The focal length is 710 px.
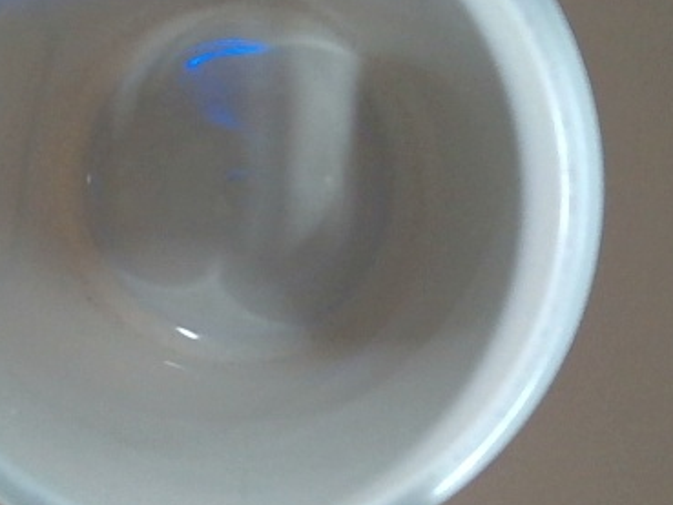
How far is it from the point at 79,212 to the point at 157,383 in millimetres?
49

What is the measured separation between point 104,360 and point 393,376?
0.054m

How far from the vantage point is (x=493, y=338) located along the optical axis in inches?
3.92

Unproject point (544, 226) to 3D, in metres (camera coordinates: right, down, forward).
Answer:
(0.027, -0.003, 0.095)

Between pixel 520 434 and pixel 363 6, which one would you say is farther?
pixel 520 434

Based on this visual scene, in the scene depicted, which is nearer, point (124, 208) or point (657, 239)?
point (124, 208)

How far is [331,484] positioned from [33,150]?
0.290 feet

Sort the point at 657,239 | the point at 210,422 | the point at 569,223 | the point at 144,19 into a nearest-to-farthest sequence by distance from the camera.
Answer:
the point at 569,223, the point at 210,422, the point at 144,19, the point at 657,239

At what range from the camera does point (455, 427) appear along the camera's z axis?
0.310 ft

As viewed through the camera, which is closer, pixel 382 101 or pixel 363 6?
pixel 363 6

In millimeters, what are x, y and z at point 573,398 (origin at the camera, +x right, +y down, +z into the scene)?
(82, 51, 253)

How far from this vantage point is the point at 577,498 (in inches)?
10.20

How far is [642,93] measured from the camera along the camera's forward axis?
0.241m

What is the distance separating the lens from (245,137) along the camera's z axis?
16.7 centimetres

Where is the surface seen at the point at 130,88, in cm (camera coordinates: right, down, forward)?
(-4.7, -3.8, 15.8)

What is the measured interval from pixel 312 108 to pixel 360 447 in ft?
0.291

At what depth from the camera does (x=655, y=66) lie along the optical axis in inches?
9.47

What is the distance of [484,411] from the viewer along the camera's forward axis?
0.094m

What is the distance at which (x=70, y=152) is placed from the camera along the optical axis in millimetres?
151

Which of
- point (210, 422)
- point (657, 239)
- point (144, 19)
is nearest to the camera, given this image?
point (210, 422)

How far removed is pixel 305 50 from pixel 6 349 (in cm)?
9.5

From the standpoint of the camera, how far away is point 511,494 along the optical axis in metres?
0.254

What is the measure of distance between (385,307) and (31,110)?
8.6cm
